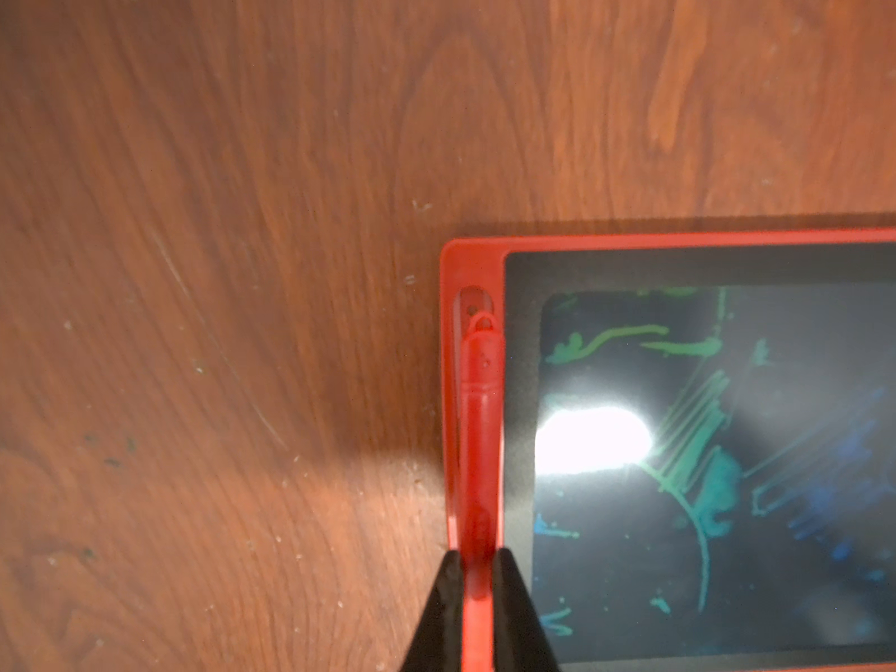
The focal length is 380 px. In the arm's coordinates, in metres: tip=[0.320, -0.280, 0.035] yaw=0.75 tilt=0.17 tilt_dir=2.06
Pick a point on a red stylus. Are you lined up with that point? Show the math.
Red stylus: pixel (481, 435)
Spot straight below the gripper: (482, 558)
Offset right in the picture ≈ 0.000 m
Offset up in the picture ≈ 0.035 m
Picture right, in the arm's axes = (cos(yaw), sin(yaw)) = (cos(0.75), sin(0.75)) = (0.732, 0.682)
Picture up, in the arm's axes = (-sin(yaw), cos(yaw)) = (-0.682, 0.732)
Move = offset right * picture right + offset up * picture up = 0.000 * (0.732, 0.682) + 0.035 * (-0.682, 0.732) = (-0.024, 0.026) m
Target = tip + move = (0.320, -0.280) + (-0.024, 0.026) = (0.296, -0.254) m
Length of the move = sqrt((-0.024)^2 + 0.026^2) = 0.035 m
Lined up (within 0.02 m)? 0.035 >= 0.02, so no
